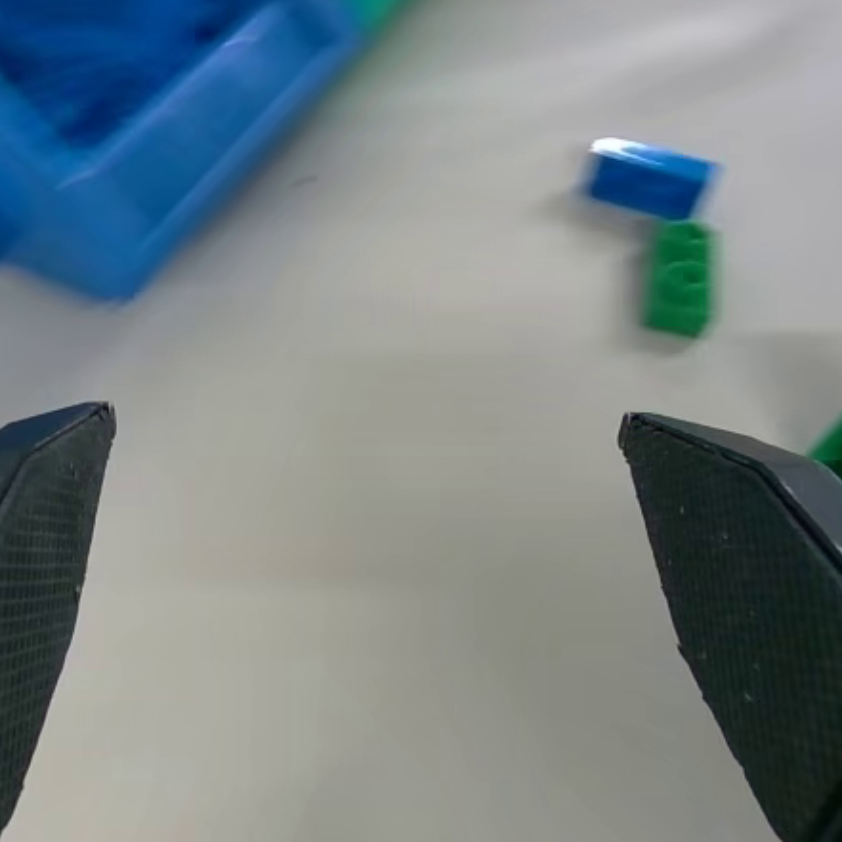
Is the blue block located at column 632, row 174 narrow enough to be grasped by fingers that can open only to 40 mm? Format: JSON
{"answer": true}
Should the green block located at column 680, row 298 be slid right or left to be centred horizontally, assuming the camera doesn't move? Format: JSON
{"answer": "left"}
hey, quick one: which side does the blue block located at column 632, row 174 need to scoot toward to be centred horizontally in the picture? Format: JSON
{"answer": "left"}
